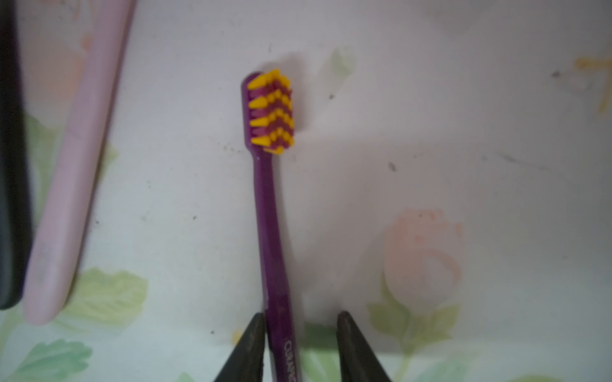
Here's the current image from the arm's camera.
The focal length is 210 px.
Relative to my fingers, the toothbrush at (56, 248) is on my left.
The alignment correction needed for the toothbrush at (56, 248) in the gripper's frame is 107 mm to the left and 29 mm up.
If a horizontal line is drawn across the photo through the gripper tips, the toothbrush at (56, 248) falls above it.
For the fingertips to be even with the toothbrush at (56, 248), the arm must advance 11 mm.
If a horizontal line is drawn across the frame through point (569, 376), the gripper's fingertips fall above it.
